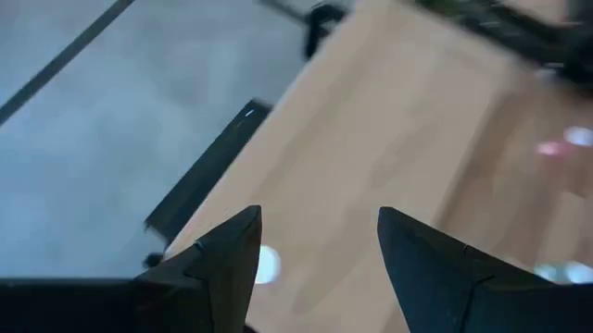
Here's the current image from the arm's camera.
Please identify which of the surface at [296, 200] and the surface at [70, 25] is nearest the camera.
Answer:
the surface at [296, 200]
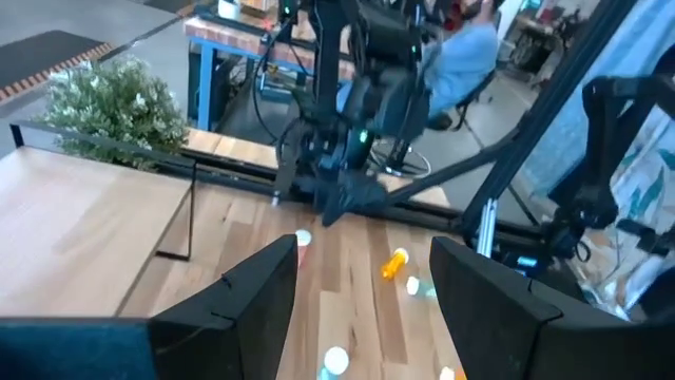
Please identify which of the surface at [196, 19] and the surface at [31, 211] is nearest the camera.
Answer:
the surface at [31, 211]
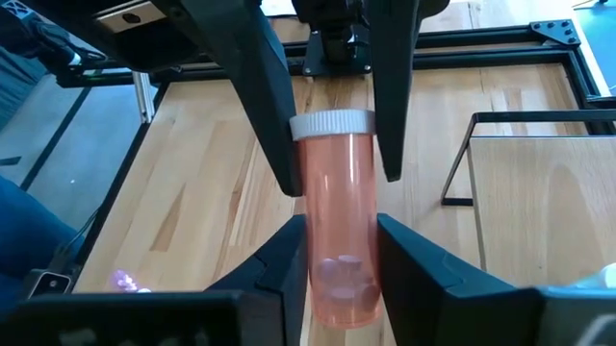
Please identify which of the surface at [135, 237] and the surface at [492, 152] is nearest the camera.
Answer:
the surface at [492, 152]
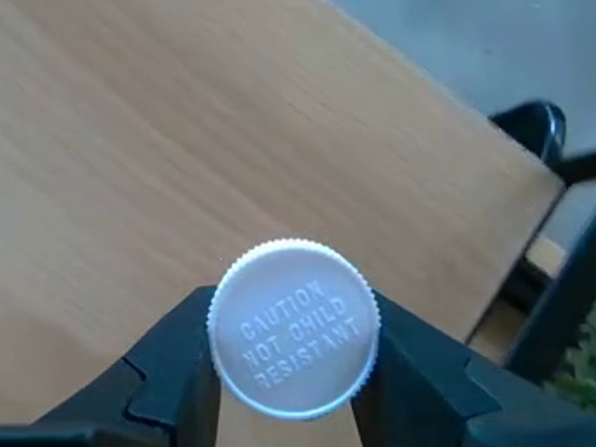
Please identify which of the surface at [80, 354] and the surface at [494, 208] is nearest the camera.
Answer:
the surface at [80, 354]
